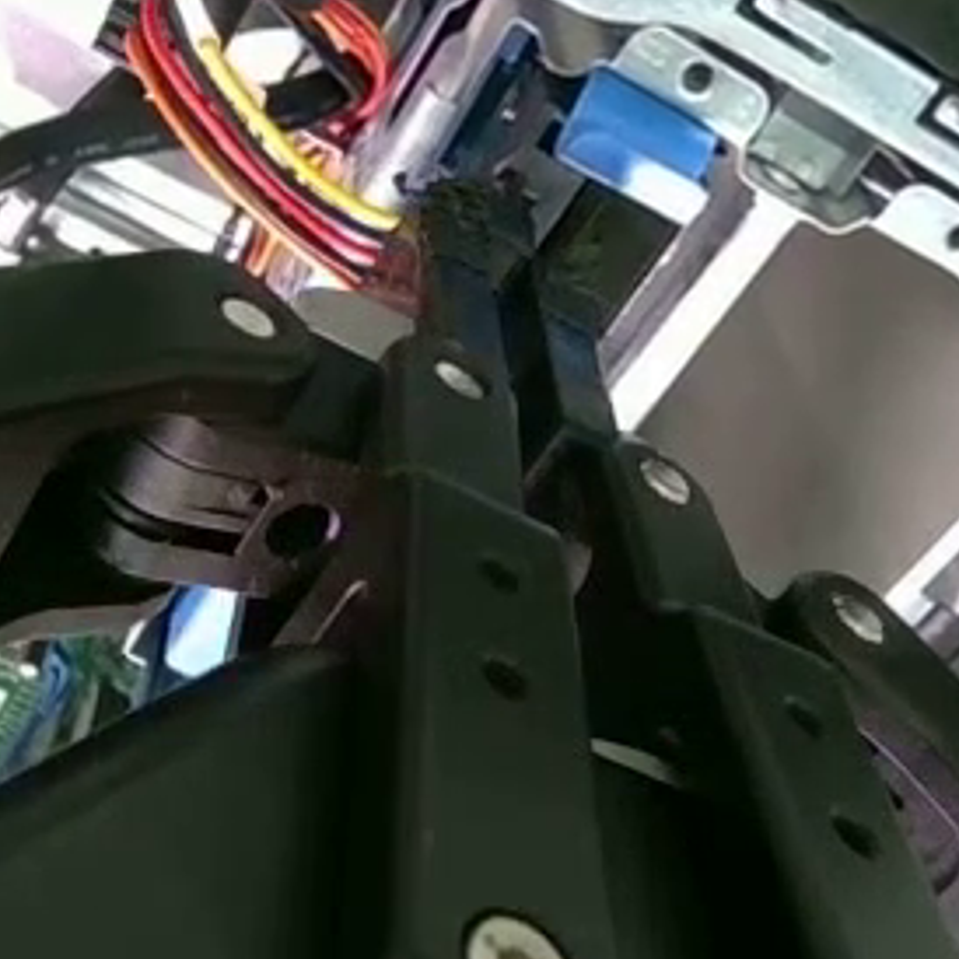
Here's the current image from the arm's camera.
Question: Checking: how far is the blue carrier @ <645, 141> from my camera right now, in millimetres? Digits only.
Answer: 149

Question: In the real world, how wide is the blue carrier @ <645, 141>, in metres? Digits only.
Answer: 0.011

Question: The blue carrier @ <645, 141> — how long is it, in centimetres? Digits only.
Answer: 1.7

